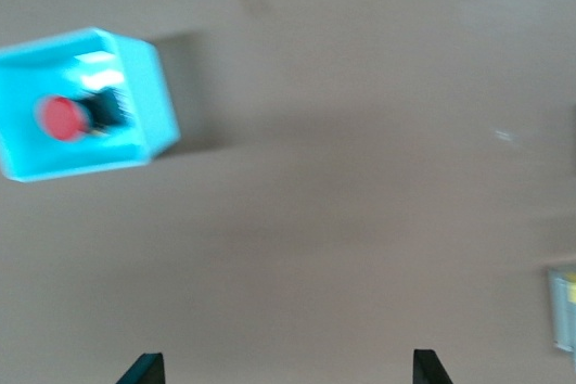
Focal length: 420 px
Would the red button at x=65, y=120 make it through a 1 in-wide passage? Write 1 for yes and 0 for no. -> 0
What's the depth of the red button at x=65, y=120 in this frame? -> 35.1 cm.
